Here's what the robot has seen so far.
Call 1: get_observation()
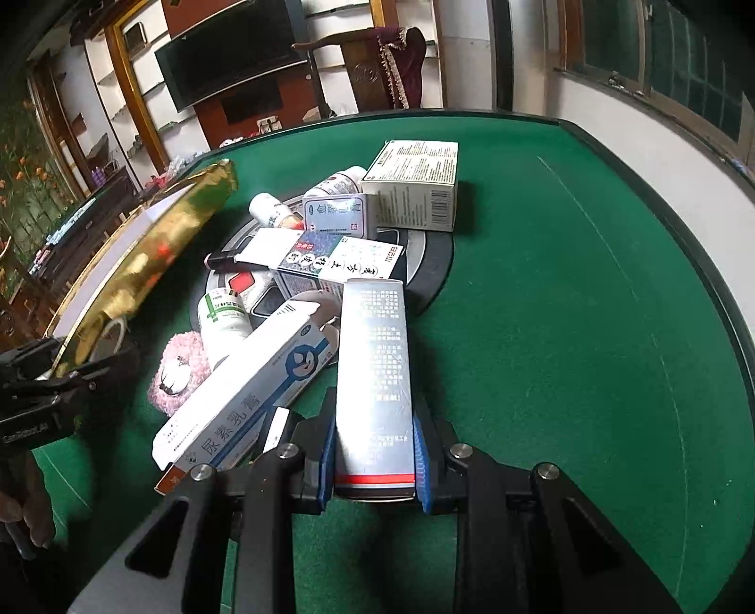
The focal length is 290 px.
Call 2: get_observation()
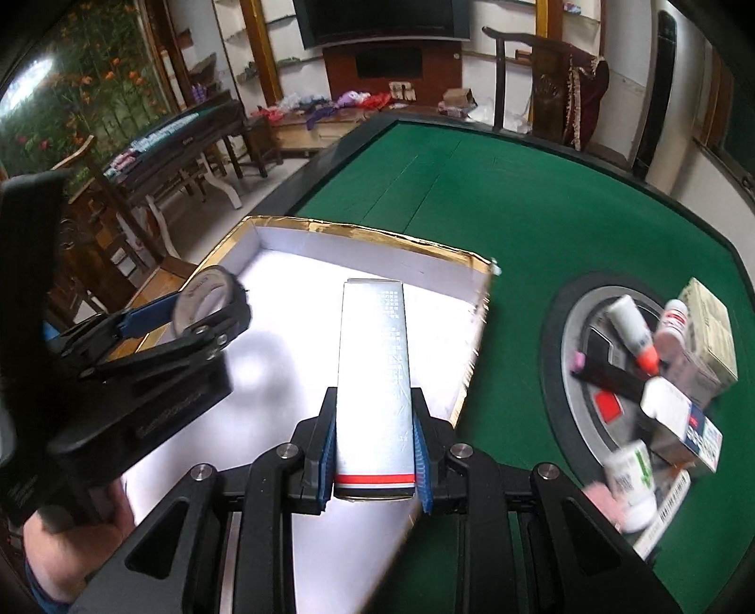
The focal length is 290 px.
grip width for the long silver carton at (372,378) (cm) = 2.7
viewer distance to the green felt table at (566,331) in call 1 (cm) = 15.4
